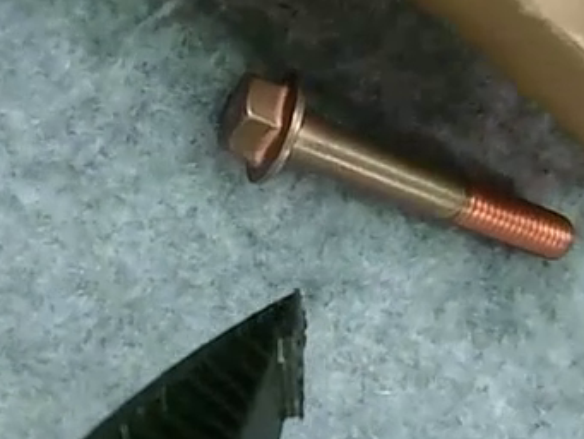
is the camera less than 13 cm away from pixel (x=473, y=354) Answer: No
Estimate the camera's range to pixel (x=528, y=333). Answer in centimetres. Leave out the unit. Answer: 17.4
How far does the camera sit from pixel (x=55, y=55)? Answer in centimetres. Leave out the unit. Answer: 13.8
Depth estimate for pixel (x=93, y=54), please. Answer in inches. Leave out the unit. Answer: 5.5
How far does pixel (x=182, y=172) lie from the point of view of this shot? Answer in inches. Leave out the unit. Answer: 5.8
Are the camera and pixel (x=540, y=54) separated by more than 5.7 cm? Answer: Yes
